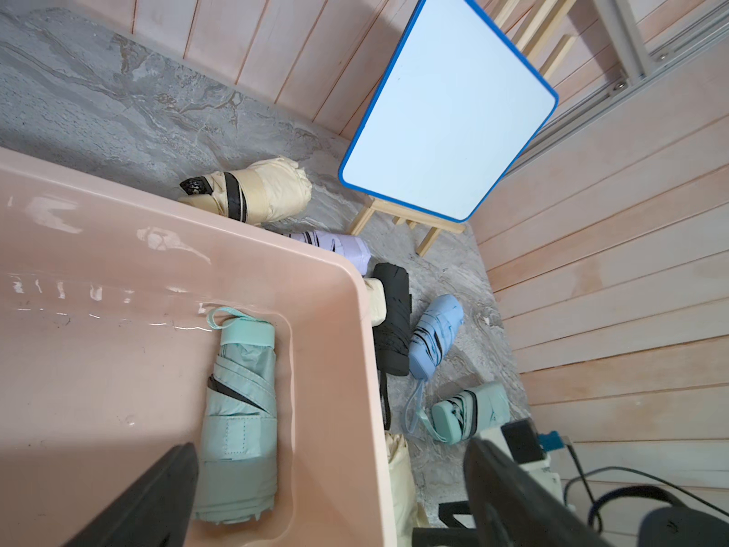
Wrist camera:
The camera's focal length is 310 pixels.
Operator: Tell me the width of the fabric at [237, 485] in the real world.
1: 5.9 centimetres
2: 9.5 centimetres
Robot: 1
